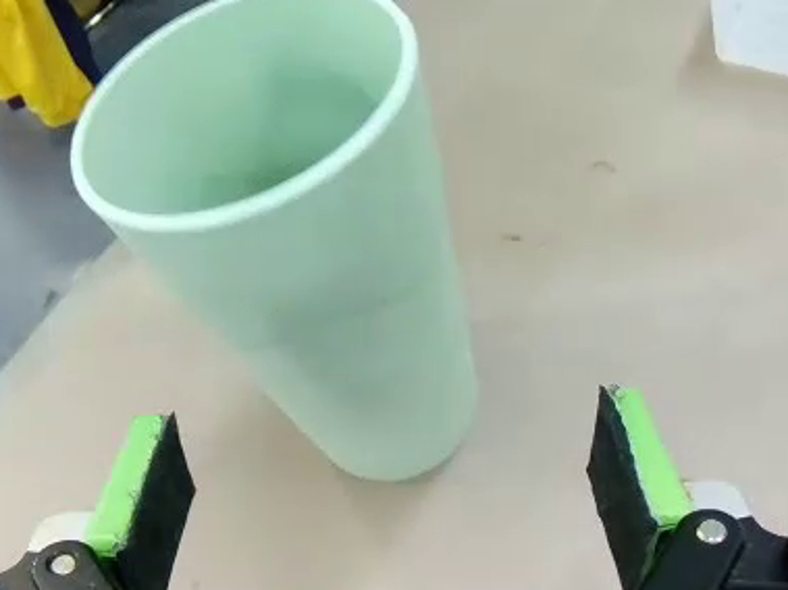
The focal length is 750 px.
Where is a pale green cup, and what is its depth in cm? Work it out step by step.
Location: (256, 156)
Endpoints: (167, 27), (469, 345)
Span in pixels = sqrt((469 - 167)^2 + (345 - 27)^2) = 439 px
True span ≈ 13.4 cm
Distance from the camera = focal length * true span / span in pixels = 750 * 13.4 / 439 = 22.9 cm
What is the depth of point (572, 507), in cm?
23.8
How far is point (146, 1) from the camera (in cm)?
237.9
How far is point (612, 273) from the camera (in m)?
0.297
